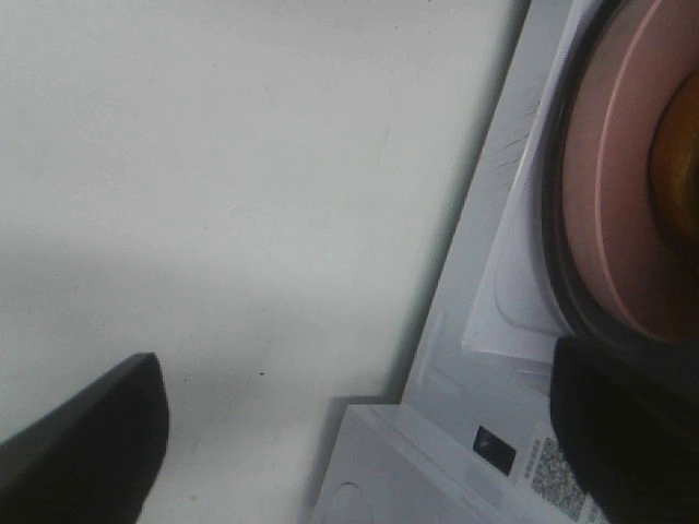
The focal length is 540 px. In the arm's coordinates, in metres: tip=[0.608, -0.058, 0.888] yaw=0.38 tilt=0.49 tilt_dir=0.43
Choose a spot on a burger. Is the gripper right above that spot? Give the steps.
Burger: pixel (678, 164)
Where the gripper would land: (195, 222)
Offset right in the picture ≈ 0.243 m
Offset up in the picture ≈ 0.014 m
Picture right, in the arm's axes = (cos(yaw), sin(yaw)) = (cos(0.38), sin(0.38)) = (0.929, 0.371)
Picture up, in the arm's axes = (-sin(yaw), cos(yaw)) = (-0.371, 0.929)
Move = offset right × picture right + offset up × picture up = 0.243 × (0.929, 0.371) + 0.014 × (-0.371, 0.929) = (0.221, 0.103) m
Goal = tip + move = (0.608, -0.058) + (0.221, 0.103) = (0.829, 0.045) m
Distance to move = √(0.221² + 0.103²) = 0.244 m
Lined up (within 0.02 m)? 0.244 ≥ 0.02, so no
